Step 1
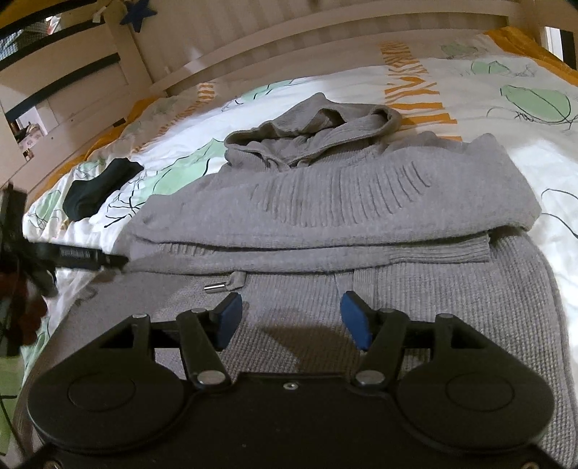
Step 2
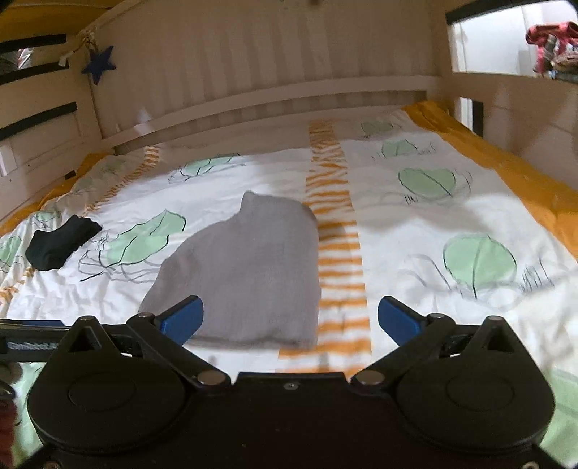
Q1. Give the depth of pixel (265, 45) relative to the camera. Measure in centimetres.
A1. roughly 98.0 centimetres

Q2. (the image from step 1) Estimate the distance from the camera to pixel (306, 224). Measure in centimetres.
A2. roughly 19.6 centimetres

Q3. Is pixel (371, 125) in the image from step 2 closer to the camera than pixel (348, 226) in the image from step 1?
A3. no

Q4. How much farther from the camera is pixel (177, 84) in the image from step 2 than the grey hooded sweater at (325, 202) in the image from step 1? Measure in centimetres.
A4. 88.5 centimetres

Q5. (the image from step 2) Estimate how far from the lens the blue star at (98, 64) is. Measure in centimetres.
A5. roughly 97.7 centimetres

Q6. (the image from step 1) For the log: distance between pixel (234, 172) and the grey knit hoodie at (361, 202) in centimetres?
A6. roughly 19.5 centimetres

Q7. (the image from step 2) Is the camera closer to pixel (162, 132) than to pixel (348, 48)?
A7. no

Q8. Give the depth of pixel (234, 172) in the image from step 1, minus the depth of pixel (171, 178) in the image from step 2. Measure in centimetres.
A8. -56.9 centimetres

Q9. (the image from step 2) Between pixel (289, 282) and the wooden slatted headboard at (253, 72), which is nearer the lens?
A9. pixel (289, 282)

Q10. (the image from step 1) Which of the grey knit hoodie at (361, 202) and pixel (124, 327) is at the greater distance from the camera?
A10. the grey knit hoodie at (361, 202)

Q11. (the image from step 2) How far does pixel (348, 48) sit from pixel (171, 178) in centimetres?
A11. roughly 92.5 centimetres

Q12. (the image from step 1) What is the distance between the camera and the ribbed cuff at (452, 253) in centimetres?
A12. roughly 13.7 centimetres

